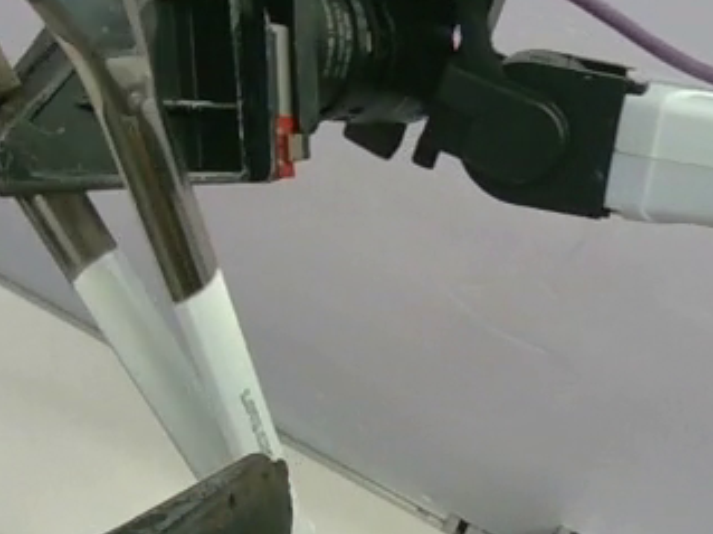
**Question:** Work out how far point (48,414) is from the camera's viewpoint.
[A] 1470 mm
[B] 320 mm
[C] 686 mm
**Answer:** C

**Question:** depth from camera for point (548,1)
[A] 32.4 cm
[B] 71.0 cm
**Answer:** B

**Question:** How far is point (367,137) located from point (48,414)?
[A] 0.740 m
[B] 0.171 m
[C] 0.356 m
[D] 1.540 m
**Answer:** C

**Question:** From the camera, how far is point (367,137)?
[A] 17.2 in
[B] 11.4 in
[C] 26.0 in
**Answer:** A

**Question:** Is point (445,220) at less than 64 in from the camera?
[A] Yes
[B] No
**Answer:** A

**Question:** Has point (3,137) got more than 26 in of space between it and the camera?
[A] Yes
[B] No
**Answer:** B

